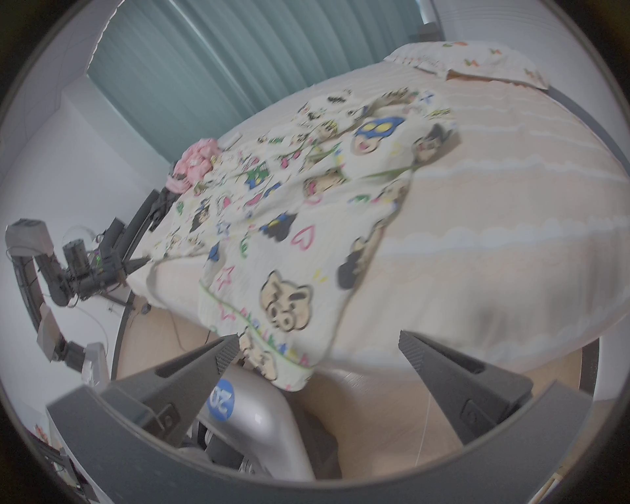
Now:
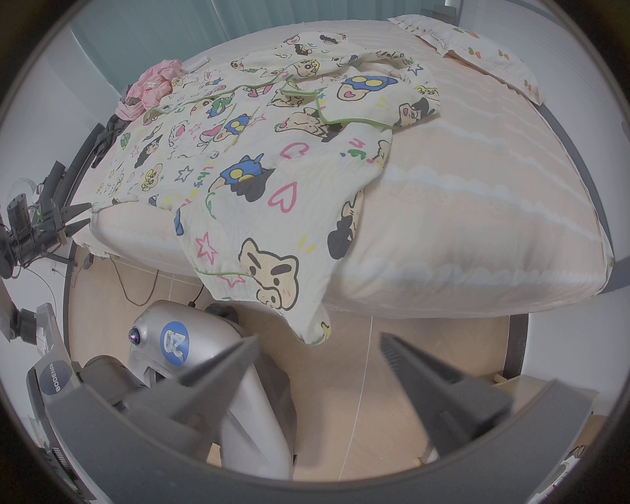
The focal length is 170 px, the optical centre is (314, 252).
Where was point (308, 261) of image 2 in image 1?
moved
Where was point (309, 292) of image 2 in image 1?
moved
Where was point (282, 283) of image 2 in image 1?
moved
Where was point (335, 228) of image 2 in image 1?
moved
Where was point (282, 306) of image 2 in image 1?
moved
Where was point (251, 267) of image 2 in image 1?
moved
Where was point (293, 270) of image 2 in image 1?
moved
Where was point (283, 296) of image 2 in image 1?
moved
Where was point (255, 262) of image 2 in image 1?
moved
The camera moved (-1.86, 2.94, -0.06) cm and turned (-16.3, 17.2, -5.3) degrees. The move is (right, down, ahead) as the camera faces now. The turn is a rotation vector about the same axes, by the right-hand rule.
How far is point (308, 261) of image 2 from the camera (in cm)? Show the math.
Match in image 1: it moved, so can't triangulate
Depth by eye ≈ 9.9 cm
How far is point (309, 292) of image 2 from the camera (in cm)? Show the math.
Match in image 1: it moved, so can't triangulate
Depth by eye ≈ 9.6 cm
